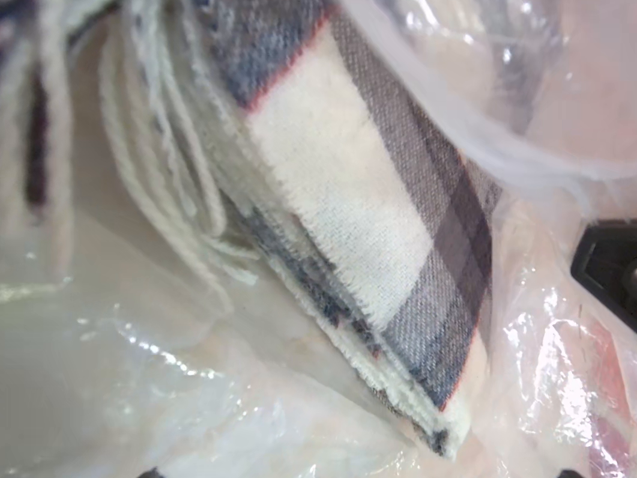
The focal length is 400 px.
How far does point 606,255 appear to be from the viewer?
0.344ft

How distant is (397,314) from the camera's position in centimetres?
13.9

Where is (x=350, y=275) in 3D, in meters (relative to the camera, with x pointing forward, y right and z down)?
(0.125, 0.011, 0.011)

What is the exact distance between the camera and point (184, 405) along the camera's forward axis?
0.129 m

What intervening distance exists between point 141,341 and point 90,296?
18mm

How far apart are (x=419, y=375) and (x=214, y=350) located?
7.6 centimetres

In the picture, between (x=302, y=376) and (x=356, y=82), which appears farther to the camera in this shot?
(x=302, y=376)

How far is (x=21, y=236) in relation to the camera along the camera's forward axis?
10.5 centimetres

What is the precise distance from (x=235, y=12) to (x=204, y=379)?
0.099 metres

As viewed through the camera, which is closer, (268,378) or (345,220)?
(345,220)

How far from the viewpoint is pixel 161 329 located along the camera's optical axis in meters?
0.125

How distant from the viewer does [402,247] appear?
0.449 feet

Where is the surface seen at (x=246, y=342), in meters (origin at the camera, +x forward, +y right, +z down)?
(0.144, -0.025, 0.035)

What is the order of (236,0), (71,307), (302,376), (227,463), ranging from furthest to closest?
(302,376)
(227,463)
(71,307)
(236,0)

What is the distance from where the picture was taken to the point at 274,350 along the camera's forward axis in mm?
151

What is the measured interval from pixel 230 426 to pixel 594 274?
12.4 cm

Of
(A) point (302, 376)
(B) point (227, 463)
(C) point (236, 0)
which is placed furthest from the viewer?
(A) point (302, 376)

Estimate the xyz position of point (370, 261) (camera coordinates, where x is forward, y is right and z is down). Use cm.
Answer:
(12.8, 1.7, 0.7)

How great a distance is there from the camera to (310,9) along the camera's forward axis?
10.4 centimetres

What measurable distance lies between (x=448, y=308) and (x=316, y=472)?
0.084 metres

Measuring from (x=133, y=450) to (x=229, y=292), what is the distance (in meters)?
0.050

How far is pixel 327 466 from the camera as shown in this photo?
0.554 ft

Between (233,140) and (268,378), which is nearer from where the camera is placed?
(233,140)
